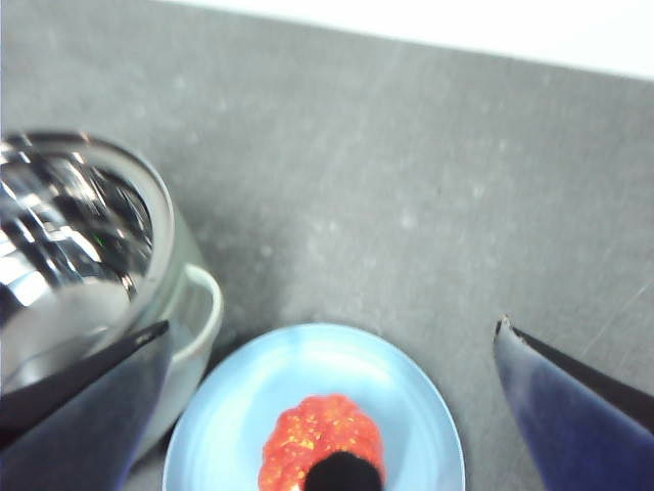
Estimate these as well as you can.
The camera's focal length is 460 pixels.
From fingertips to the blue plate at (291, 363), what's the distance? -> 248 mm in a straight line.
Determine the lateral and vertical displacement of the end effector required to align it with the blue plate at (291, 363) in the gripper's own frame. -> Move the gripper 34 mm to the left and 150 mm down.
